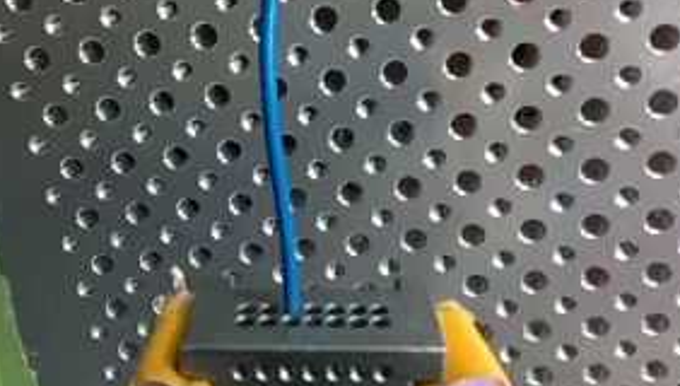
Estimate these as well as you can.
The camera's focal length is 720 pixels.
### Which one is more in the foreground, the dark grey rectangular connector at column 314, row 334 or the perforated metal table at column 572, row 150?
The dark grey rectangular connector

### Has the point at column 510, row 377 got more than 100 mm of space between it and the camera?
Yes

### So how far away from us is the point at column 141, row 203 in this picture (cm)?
Approx. 26.8 cm

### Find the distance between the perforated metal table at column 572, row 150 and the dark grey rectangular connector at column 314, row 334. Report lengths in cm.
Approx. 15.8 cm

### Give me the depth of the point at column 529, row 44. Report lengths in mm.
Approx. 232 mm

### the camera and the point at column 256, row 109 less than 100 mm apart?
No

